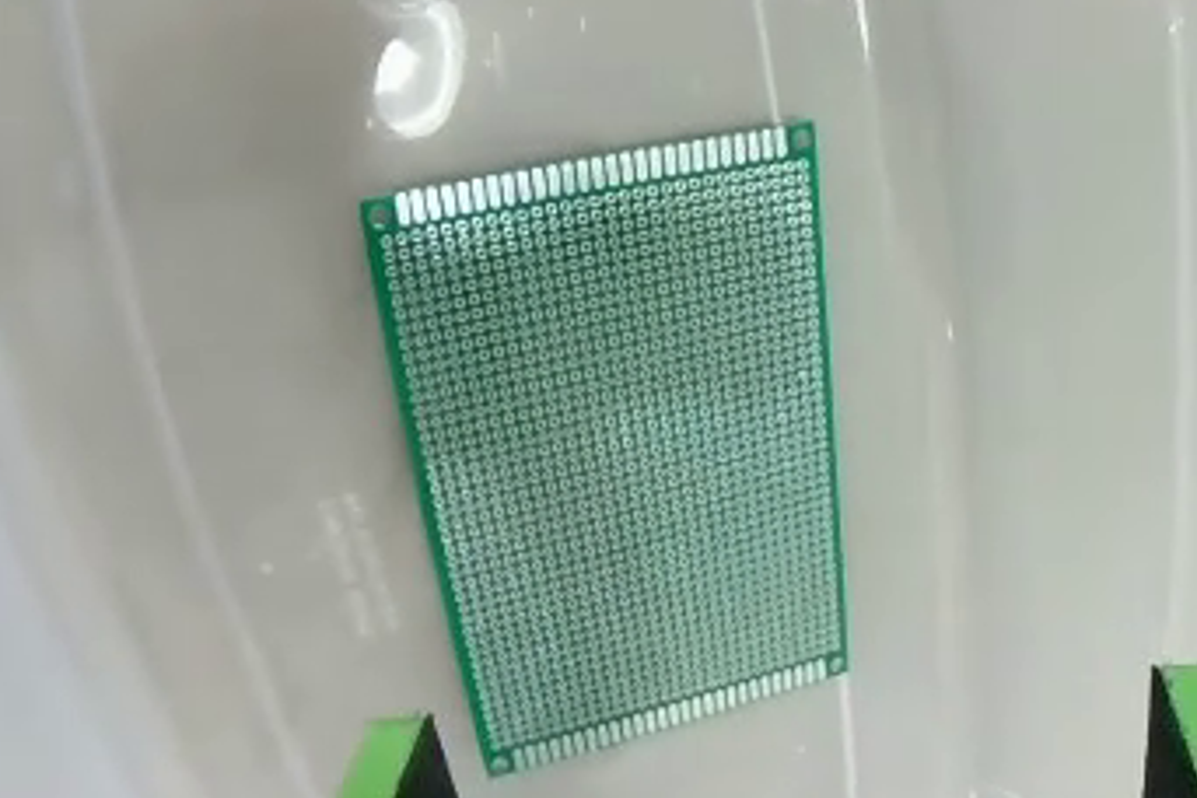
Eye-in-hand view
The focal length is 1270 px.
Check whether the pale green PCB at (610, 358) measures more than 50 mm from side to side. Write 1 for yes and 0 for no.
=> 1
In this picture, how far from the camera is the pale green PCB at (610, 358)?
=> 22.5 cm
